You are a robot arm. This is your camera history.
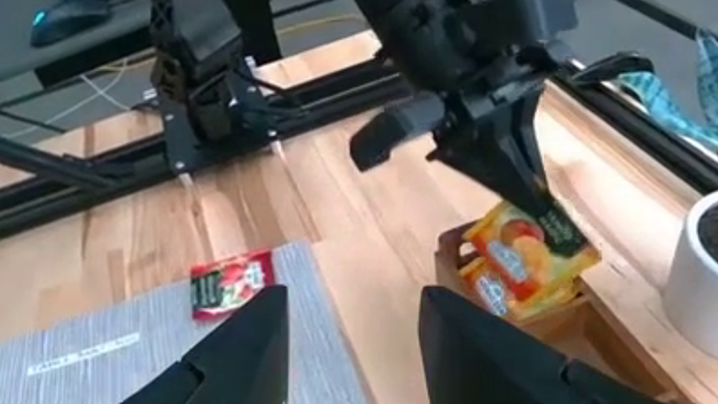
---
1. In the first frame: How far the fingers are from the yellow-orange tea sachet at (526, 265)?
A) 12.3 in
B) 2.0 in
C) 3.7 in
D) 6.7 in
A) 12.3 in
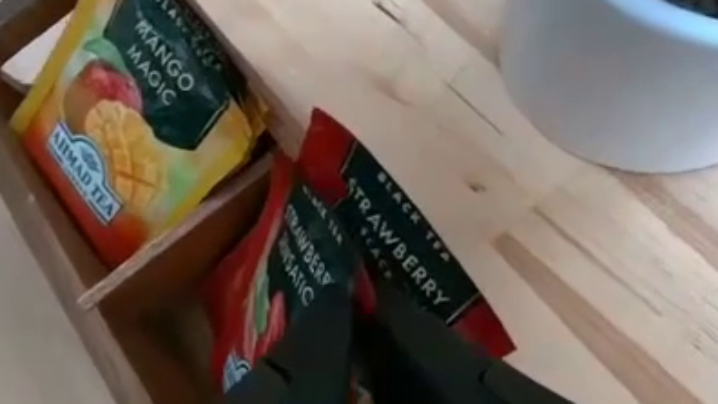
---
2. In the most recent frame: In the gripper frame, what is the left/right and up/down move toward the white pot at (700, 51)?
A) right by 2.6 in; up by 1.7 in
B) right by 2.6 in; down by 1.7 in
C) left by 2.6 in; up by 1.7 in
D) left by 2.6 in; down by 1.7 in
A) right by 2.6 in; up by 1.7 in
